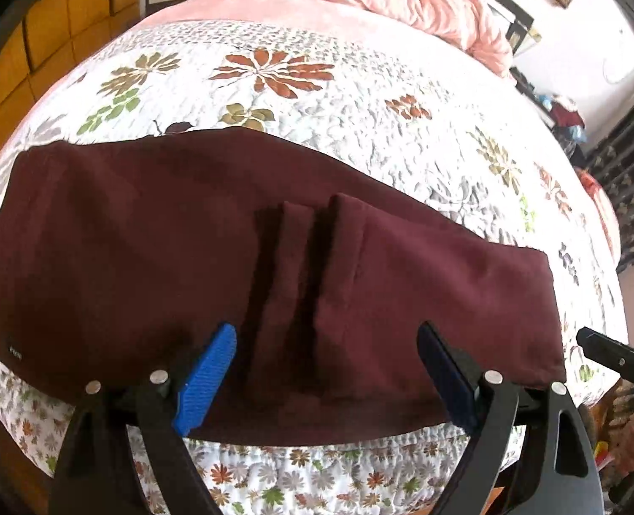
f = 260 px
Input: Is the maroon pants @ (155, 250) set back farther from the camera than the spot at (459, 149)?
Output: No
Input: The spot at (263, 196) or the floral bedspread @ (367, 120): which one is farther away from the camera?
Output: The floral bedspread @ (367, 120)
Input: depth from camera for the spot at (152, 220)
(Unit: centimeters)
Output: 14.6 centimeters
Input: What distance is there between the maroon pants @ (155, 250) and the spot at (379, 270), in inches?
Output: 5.6 inches
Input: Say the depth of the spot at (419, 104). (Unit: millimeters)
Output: 331 millimeters
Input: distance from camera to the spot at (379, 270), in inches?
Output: 6.3 inches
